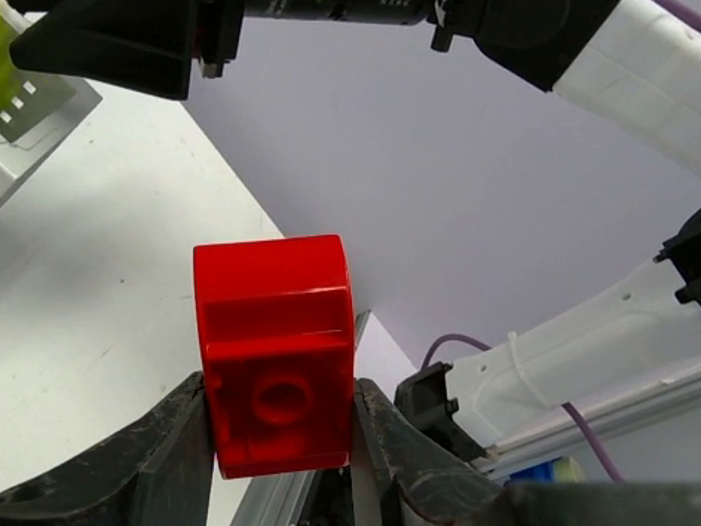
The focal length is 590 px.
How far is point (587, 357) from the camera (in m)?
0.437
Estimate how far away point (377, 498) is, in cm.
8.3
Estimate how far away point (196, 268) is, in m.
0.120
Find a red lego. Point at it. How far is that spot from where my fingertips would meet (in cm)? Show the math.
Where the fingertips would meet: at (284, 389), depth ≈ 14.9 cm
Red lego: at (274, 355), depth ≈ 12.1 cm
Forward = object depth - fingertip depth = 12.1 - 14.9 = -2.8 cm
Right of the fingertips ≈ -0.1 cm
Down from the fingertips ≈ -1.0 cm
Straight-line distance = √(forward² + right² + down²) = √((-2.8)² + (-0.1)² + (-1.0)²) = 3.0 cm
